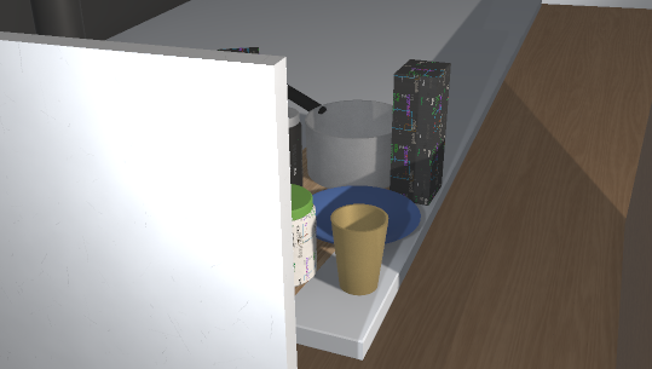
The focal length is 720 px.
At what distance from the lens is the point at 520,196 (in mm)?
2722

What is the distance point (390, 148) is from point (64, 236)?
65.2cm

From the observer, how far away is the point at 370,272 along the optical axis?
0.913 metres

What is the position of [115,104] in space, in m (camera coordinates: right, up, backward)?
(-0.154, 0.059, -0.524)

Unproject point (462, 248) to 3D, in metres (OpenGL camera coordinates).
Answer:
(0.444, -0.210, -2.407)

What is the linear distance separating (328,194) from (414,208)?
137 millimetres

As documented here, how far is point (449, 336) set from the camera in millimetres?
2005

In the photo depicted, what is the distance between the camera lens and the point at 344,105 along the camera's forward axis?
1.285 metres

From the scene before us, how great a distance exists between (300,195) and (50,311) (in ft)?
1.204

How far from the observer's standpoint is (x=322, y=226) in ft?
3.527

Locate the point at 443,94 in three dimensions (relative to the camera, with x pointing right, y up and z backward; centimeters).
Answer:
(17.2, 13.2, -109.5)

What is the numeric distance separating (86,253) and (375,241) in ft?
1.272

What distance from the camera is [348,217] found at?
938 mm

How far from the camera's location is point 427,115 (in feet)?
3.524

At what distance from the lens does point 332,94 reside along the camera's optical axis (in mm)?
1586

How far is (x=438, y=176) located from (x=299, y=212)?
34.1cm

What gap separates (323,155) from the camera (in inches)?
46.11
